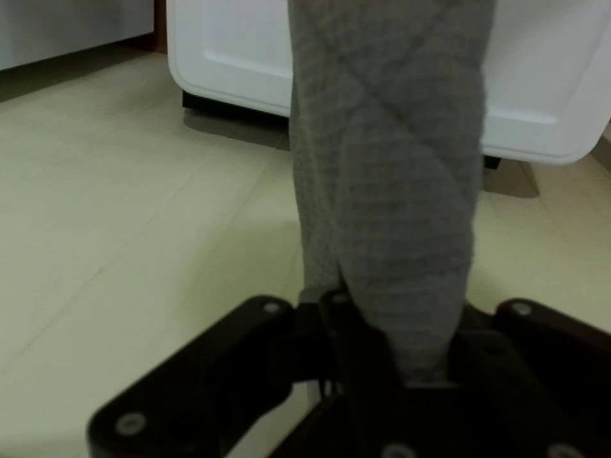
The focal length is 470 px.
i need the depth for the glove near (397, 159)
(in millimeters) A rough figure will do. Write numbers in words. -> One hundred two millimetres.
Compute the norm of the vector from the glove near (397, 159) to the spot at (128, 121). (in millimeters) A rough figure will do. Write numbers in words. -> Seven hundred forty-seven millimetres.
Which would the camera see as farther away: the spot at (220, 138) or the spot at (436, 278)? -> The spot at (220, 138).
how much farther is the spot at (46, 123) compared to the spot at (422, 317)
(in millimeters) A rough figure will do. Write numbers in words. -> Five hundred eighty-nine millimetres.
